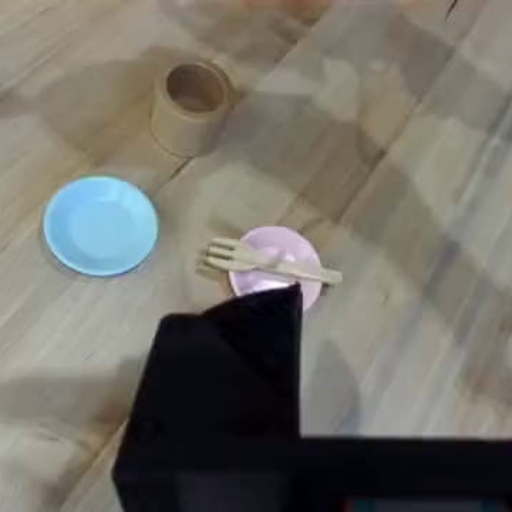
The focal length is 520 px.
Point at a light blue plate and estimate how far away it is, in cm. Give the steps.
Pixel: (101, 225)
Edge pixels: (100, 177), (100, 275)
Apparent size = 275 - 177 = 98 px
True size ~ 7.7 cm
Distance = focal length * true size / apparent size = 520 * 7.7 / 98 = 40.9 cm
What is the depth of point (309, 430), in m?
0.405
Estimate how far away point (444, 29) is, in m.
0.600
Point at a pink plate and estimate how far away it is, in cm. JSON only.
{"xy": [275, 241], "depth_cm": 43.4}
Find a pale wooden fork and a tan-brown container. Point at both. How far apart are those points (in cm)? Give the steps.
Pale wooden fork: at (233, 256), depth ~ 40.8 cm
Tan-brown container: at (192, 94), depth ~ 42.7 cm
Difference in the image plane ~ 13.9 cm
Depth difference = 42.7 - 40.8 = 1.9 cm
Total distance = sqrt(difference in the image plane**2 + depth difference**2) = sqrt(13.9**2 + 1.9**2) = 14.0 cm
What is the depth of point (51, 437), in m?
0.344
